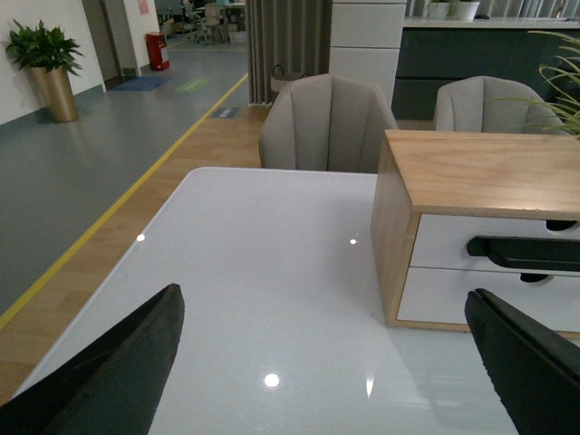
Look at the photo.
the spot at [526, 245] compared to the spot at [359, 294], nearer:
The spot at [526, 245]
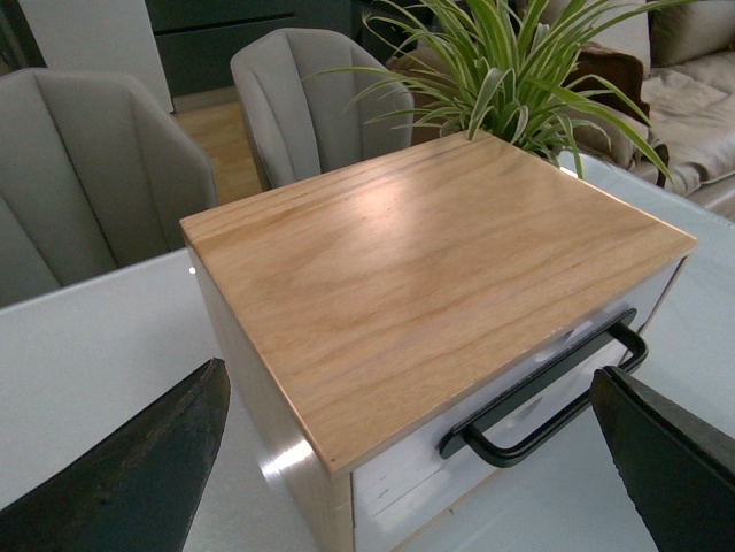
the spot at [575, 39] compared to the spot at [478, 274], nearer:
The spot at [478, 274]
